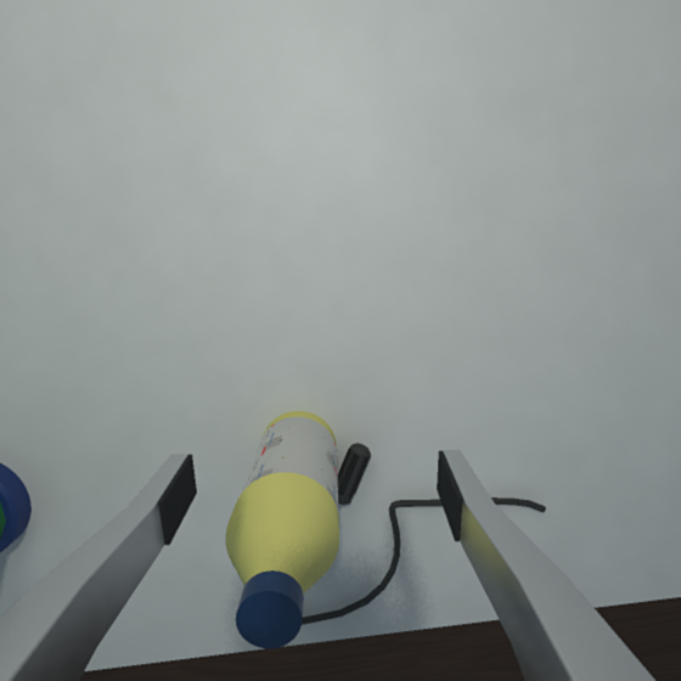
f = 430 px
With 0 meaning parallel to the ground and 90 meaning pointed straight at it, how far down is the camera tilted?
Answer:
about 80°
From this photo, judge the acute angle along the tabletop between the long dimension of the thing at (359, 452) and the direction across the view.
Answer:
about 69°
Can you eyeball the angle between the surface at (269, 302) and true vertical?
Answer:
about 90°
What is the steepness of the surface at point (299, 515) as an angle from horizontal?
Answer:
about 62°
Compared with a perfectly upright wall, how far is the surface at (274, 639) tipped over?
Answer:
about 90°
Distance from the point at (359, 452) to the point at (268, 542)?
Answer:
about 15 centimetres
